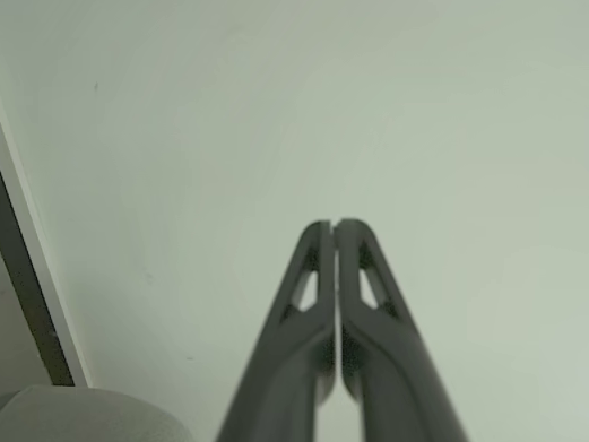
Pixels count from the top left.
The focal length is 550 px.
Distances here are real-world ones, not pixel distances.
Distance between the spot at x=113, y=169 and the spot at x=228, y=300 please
27.2cm
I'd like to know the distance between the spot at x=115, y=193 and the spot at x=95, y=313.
24.7cm
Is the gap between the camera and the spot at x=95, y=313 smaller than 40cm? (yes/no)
no
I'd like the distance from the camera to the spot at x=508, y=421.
99.0cm
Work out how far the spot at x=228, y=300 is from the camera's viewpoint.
88.3cm
